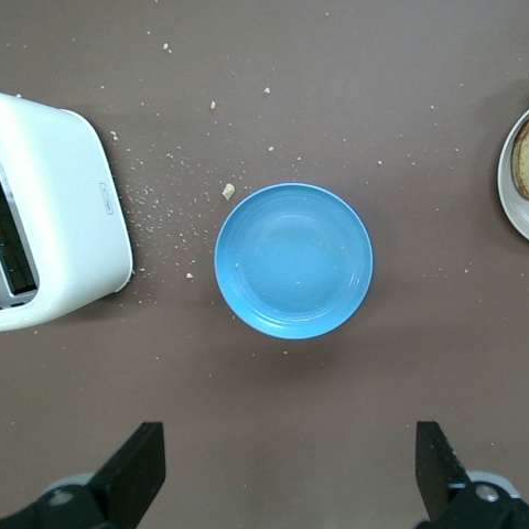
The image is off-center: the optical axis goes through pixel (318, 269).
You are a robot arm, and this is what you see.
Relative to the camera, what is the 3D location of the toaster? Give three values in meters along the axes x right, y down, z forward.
-0.256, -0.055, 0.392
